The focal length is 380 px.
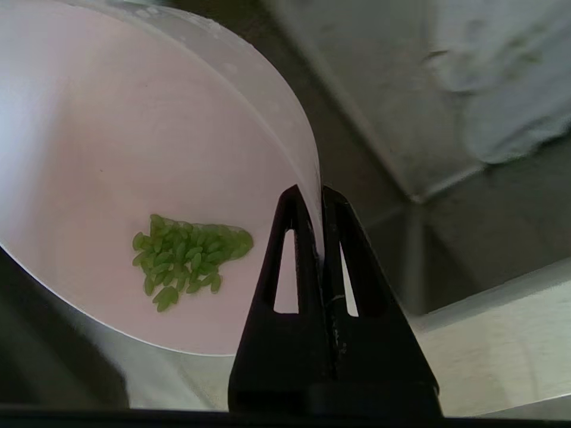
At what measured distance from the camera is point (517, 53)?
378mm

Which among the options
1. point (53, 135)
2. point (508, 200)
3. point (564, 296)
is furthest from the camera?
point (508, 200)

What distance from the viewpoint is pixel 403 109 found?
1.465 feet

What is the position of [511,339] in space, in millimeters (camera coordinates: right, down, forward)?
(173, 97, 295)

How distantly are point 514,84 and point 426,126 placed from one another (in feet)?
0.306

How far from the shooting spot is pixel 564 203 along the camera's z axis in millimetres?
321

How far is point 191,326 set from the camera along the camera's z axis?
0.611ft

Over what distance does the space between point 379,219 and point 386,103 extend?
139 millimetres

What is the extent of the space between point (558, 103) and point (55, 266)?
1.479 ft

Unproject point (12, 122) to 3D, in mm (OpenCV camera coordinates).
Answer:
(-115, -39, 157)

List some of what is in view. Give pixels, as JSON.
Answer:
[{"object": "bowl", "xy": [73, 148]}]

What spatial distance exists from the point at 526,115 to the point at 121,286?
41.2cm

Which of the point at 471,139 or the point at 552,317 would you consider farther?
the point at 471,139

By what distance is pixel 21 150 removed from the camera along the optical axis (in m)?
0.165

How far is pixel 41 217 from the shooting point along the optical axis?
0.178 metres

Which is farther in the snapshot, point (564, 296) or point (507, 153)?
point (507, 153)

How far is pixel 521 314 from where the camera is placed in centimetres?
28.5

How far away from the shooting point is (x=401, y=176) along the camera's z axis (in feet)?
1.563
